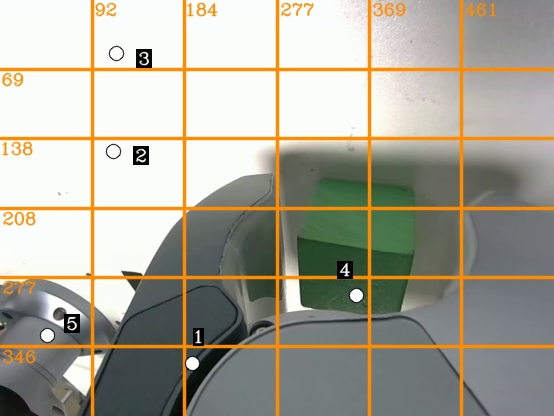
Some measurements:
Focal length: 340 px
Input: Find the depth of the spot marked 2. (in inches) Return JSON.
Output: {"value_in": 7.1}
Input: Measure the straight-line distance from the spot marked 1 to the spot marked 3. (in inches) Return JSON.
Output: {"value_in": 5.3}
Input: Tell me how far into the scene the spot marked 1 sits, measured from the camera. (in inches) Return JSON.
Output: {"value_in": 2.4}
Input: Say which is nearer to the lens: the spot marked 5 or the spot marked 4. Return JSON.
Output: {"value": "spot marked 4"}
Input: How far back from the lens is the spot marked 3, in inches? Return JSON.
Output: {"value_in": 5.6}
